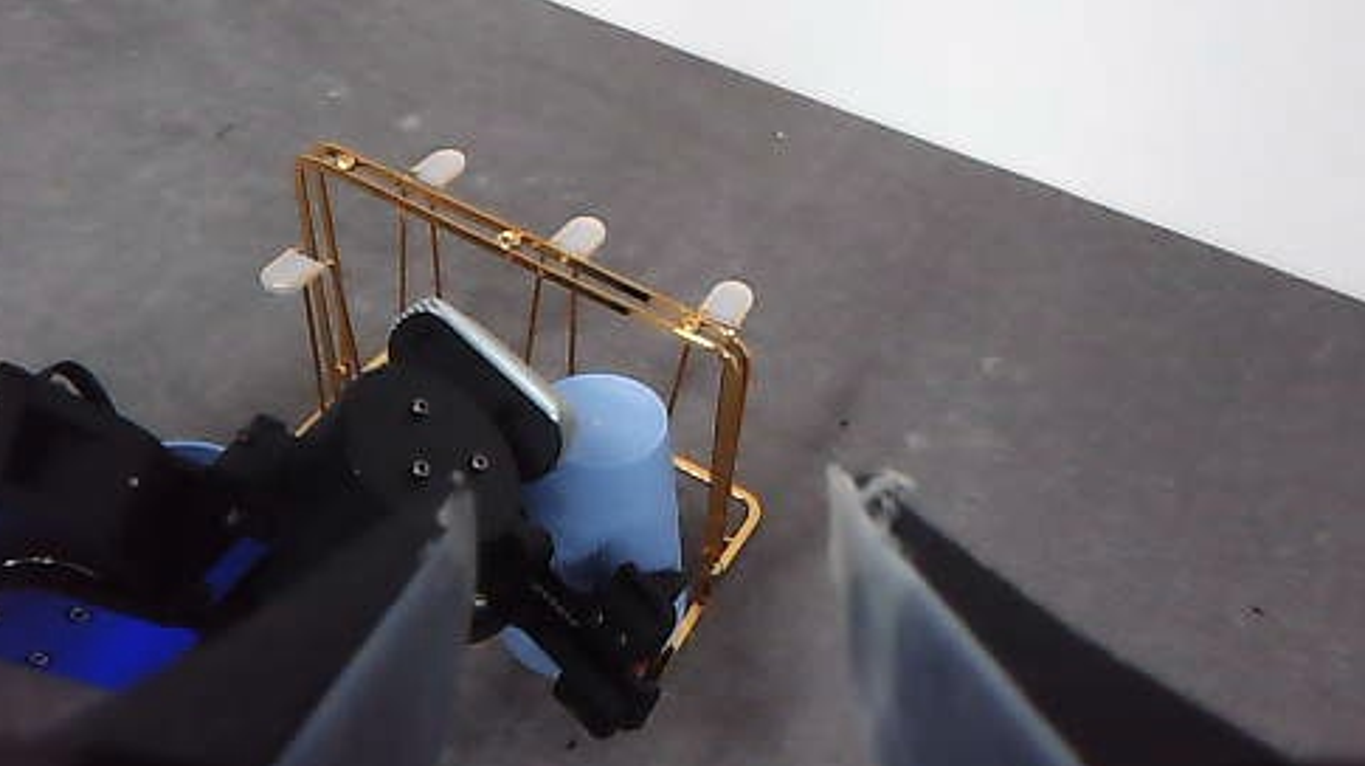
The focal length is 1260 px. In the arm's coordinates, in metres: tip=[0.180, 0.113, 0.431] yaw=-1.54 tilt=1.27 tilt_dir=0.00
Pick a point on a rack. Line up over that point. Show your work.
Rack: pixel (516, 232)
Where the gripper would land: below the picture
Offset right in the picture ≈ -0.040 m
Offset up in the picture ≈ 0.328 m
Picture right, in the arm's axes = (cos(yaw), sin(yaw)) = (cos(-1.54), sin(-1.54)) = (0.031, -1.000)
Picture up, in the arm's axes = (-sin(yaw), cos(yaw)) = (1.000, 0.031)
Move = offset right · picture right + offset up · picture up = -0.040 · (0.031, -1.000) + 0.328 · (1.000, 0.031) = (0.327, 0.050) m
New position = tip + move = (0.180, 0.113) + (0.327, 0.050) = (0.507, 0.163) m
Distance to move = √(0.327² + 0.050²) = 0.331 m
Lined up before moving (within 0.02 m)? 0.331 ≥ 0.02, so no
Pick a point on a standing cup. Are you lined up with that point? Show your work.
Standing cup: pixel (606, 488)
Where the gripper would land: below the picture
Offset right in the picture ≈ 0.005 m
Offset up in the picture ≈ 0.237 m
Picture right, in the arm's axes = (cos(yaw), sin(yaw)) = (cos(-1.54), sin(-1.54)) = (0.031, -1.000)
Picture up, in the arm's axes = (-sin(yaw), cos(yaw)) = (1.000, 0.031)
Move = offset right · picture right + offset up · picture up = 0.005 · (0.031, -1.000) + 0.237 · (1.000, 0.031) = (0.237, 0.002) m
New position = tip + move = (0.180, 0.113) + (0.237, 0.002) = (0.417, 0.115) m
Distance to move = √(0.237² + 0.002²) = 0.237 m
Lined up (within 0.02 m)? 0.237 ≥ 0.02, so no
